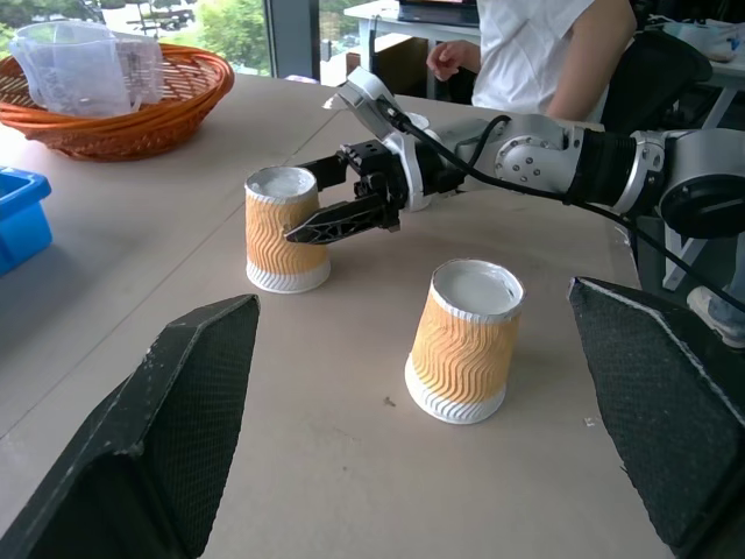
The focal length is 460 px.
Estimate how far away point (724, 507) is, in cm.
6.1
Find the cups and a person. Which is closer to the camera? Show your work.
Cups: at (461, 339), depth: about 26.2 cm
Person: at (531, 46), depth: about 87.0 cm
Compare the depths: 26.2 < 87.0
Closer: cups
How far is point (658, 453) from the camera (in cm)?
7.2
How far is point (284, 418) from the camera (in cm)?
28.7
